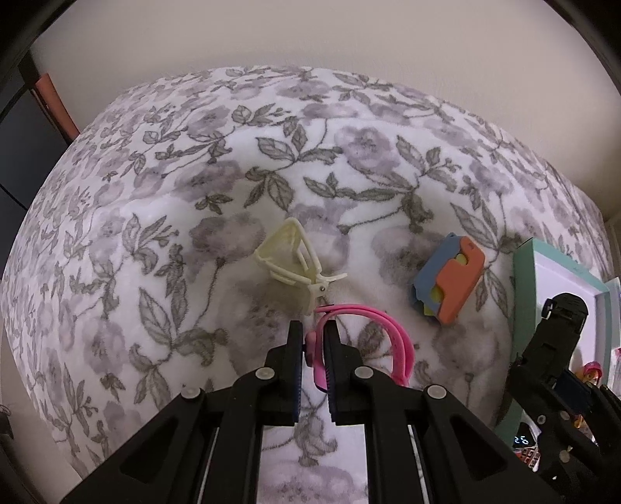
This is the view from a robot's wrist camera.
Question: farther from camera: the orange-blue toy at pixel (446, 279) or the pink wristband at pixel (391, 332)?
Answer: The orange-blue toy.

Question: Let me know the depth of the surface at (190, 224). Use cm.
Answer: 19.2 centimetres.

Question: Looking at this photo, is the surface at (247, 269) farther from the camera than the surface at (138, 153)? Reply YES or NO.
Answer: NO.

Question: please estimate depth for the surface at (163, 179)
Use cm.
Answer: 21.7 centimetres.

Question: What depth does the camera see the surface at (492, 316) at (cm)?
Answer: 15.3 centimetres.

Question: Depth of the surface at (236, 169) from the viewer (cm)?
Answer: 21.4 centimetres.

